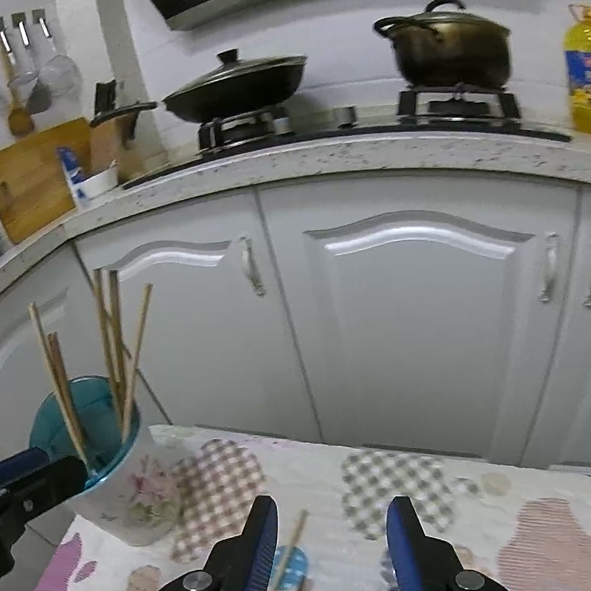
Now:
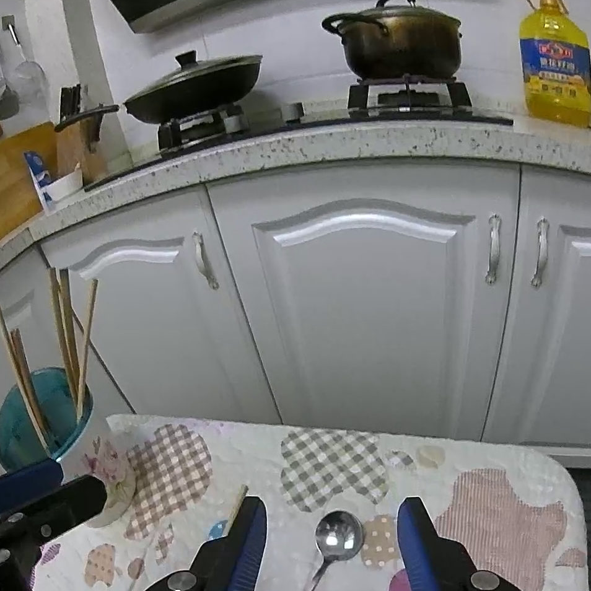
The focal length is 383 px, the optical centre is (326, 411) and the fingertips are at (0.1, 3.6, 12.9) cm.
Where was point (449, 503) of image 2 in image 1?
[514, 533]
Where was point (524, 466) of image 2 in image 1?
[586, 496]
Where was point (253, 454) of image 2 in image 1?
[311, 476]
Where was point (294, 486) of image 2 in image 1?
[357, 513]
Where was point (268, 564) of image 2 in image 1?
out of view
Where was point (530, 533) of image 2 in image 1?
out of view
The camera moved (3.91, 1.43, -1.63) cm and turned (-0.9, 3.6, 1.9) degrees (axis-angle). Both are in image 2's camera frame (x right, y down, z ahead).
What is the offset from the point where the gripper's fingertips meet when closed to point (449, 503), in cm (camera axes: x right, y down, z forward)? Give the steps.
Same point in image 1: (514, 533)
Lens distortion: too large to triangulate
Depth: about 31.3 cm
Right of the camera: about 10.7 cm
Down from the camera: about 8.0 cm
From the fingertips = (right, down, depth) - fingertips = (10.7, 8.0, 31.3) - (0.1, 3.6, 12.9) = (10.6, 4.4, 18.4) cm
Would the fingertips close on that exact spot? no
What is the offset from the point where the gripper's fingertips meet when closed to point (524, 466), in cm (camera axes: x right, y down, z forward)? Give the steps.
Same point in image 1: (586, 496)
Lens distortion: too large to triangulate
Depth: about 32.2 cm
Right of the camera: about 18.6 cm
Down from the camera: about 5.1 cm
From the fingertips = (right, down, depth) - fingertips = (18.6, 5.1, 32.2) - (0.1, 3.6, 12.9) = (18.5, 1.5, 19.3) cm
Would the fingertips close on that exact spot? no
